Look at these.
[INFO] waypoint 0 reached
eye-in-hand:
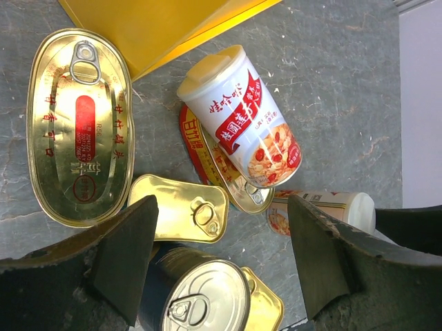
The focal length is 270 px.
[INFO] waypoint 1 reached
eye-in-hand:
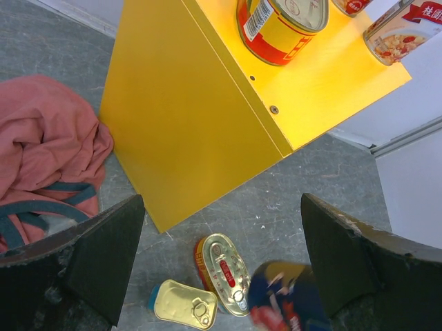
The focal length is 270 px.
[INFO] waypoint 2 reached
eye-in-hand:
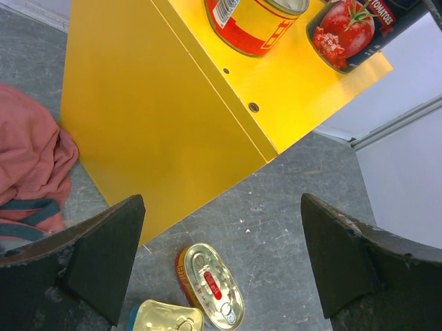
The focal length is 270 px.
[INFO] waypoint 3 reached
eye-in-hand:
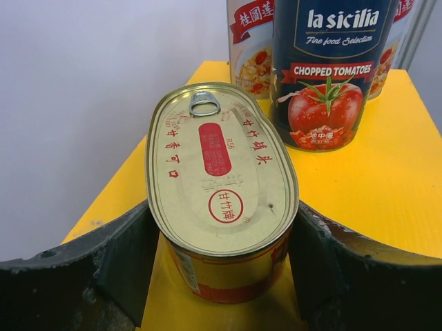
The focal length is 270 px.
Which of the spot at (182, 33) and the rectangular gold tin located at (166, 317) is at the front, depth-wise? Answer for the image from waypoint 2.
spot at (182, 33)
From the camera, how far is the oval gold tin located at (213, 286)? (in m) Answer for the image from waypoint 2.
0.439
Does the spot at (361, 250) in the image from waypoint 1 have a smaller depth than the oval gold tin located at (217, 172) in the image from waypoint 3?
yes
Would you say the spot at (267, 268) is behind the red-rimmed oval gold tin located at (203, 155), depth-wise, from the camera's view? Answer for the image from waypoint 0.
yes
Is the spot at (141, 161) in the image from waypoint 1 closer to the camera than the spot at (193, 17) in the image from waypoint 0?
no
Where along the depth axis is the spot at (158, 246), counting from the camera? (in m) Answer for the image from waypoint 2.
0.458
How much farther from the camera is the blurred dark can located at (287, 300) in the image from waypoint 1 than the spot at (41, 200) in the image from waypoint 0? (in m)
0.034
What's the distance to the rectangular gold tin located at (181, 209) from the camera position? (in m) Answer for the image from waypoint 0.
0.240
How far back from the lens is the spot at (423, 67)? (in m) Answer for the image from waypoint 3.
0.722
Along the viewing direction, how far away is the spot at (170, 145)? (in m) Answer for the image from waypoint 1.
0.339
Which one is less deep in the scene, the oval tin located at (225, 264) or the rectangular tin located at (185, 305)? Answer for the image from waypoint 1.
rectangular tin
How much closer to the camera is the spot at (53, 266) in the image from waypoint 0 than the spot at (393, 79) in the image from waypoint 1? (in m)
0.318
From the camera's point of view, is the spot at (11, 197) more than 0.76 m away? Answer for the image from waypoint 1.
no
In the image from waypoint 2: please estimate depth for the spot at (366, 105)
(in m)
0.819
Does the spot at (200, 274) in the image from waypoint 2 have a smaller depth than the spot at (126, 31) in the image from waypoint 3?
no
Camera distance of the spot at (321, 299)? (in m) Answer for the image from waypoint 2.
0.117
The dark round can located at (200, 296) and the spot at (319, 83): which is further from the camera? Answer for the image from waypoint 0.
spot at (319, 83)
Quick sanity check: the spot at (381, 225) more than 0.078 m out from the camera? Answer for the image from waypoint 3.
yes
